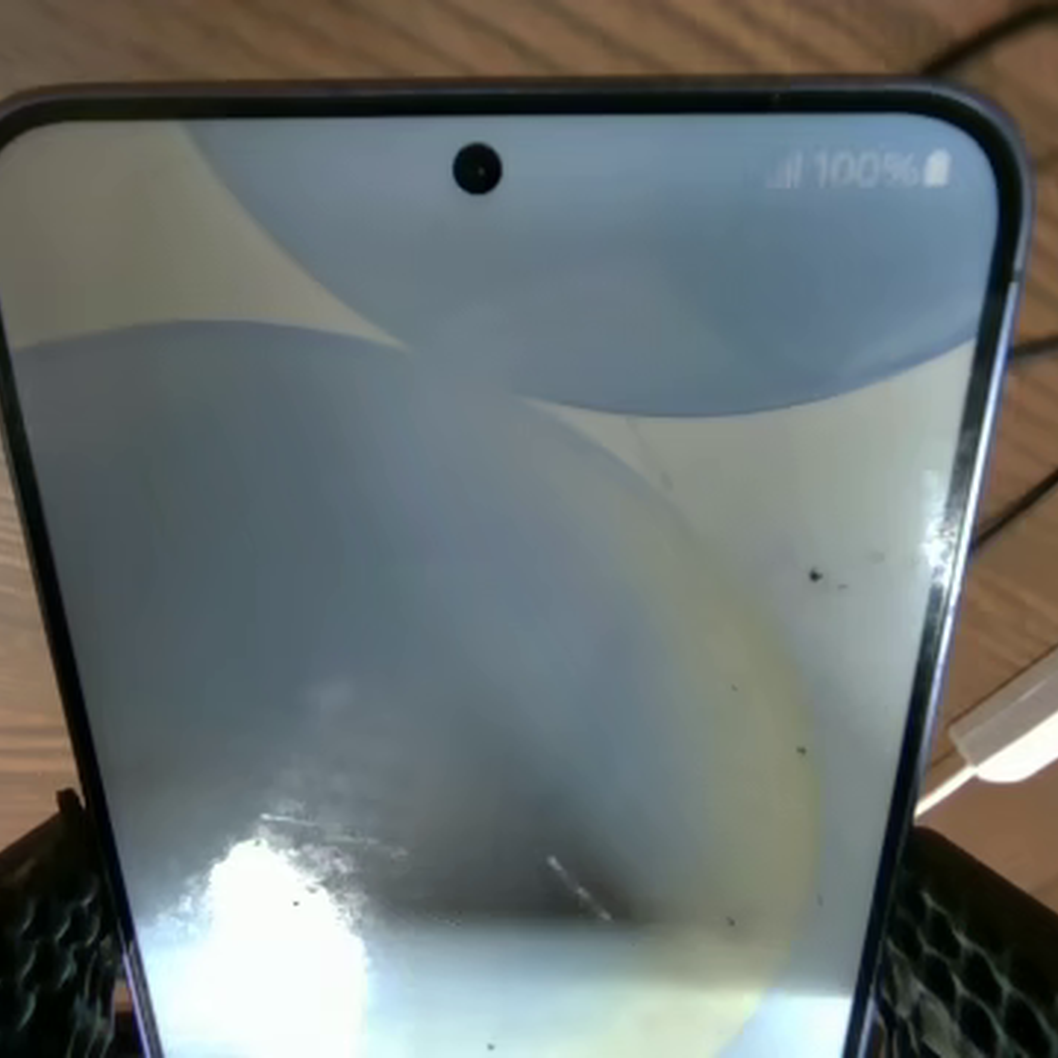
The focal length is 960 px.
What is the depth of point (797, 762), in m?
0.082
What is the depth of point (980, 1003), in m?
0.075
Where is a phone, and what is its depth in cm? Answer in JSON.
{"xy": [498, 365], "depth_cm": 6.9}
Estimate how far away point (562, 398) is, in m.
0.070
